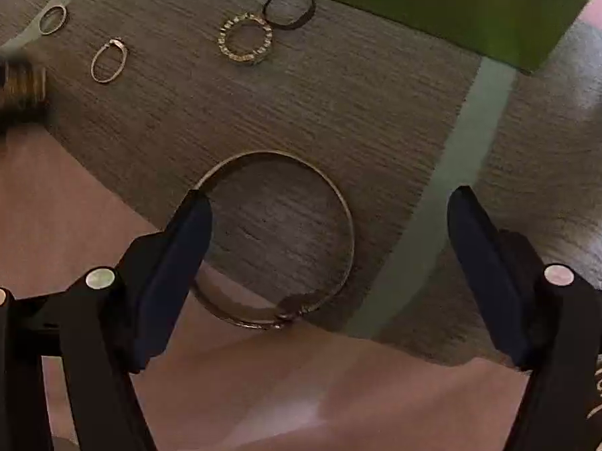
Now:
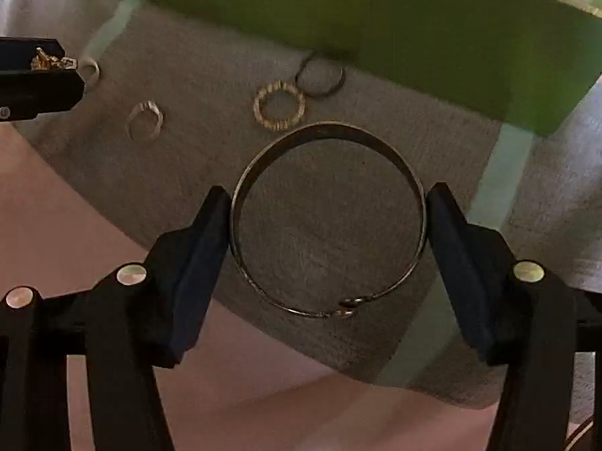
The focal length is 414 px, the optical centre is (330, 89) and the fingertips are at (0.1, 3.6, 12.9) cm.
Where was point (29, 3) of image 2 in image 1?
out of view
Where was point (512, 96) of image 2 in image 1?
[492, 28]
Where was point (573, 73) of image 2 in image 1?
[557, 2]
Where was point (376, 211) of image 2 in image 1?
[342, 145]
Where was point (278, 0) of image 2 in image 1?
out of view
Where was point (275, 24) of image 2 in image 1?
out of view
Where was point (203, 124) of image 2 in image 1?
[168, 59]
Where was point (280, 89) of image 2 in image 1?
[247, 21]
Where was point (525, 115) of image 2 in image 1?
[506, 49]
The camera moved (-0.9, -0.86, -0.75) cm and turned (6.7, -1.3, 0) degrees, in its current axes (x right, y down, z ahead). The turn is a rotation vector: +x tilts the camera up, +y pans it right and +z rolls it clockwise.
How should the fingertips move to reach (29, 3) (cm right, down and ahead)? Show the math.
Same point in image 1: out of view, so can't triangulate
Depth ≈ 22.9 cm
Right of the camera ≈ -21.1 cm
Down from the camera ≈ -6.1 cm
Offset = (right, down, depth) - fingertips = (-21.1, -6.1, 22.9) - (0.1, 3.6, 12.9) = (-21.2, -9.7, 10.0) cm
Would closing now pinch that exact spot? no
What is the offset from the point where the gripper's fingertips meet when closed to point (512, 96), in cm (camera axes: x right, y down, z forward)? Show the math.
Same point in image 1: (492, 28)
Lens distortion: too large to triangulate
Depth ≈ 14.6 cm
Right of the camera ≈ 6.9 cm
Down from the camera ≈ 0.3 cm
Offset = (right, down, depth) - fingertips = (6.9, 0.3, 14.6) - (0.1, 3.6, 12.9) = (6.8, -3.3, 1.7) cm
Would closing now pinch that exact spot? no
